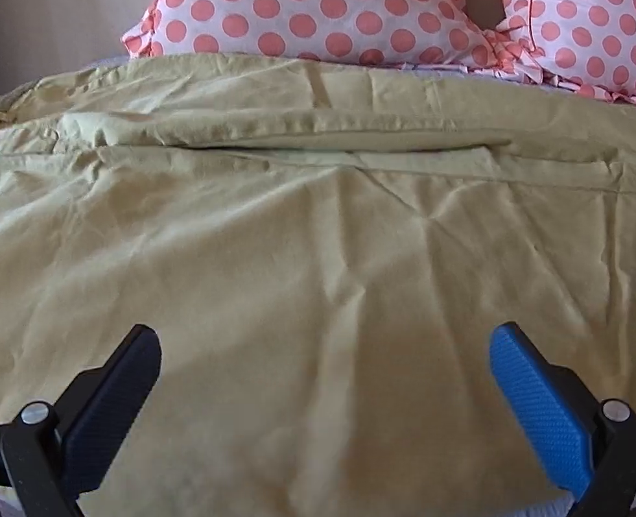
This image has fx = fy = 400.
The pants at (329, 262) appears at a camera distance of 172 mm.
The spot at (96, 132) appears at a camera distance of 227 mm.
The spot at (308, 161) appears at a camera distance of 234 mm.
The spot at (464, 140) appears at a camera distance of 232 mm.
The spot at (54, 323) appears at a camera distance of 140 mm.
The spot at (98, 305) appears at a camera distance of 149 mm.
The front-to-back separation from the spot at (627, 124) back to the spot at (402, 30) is 98 mm.
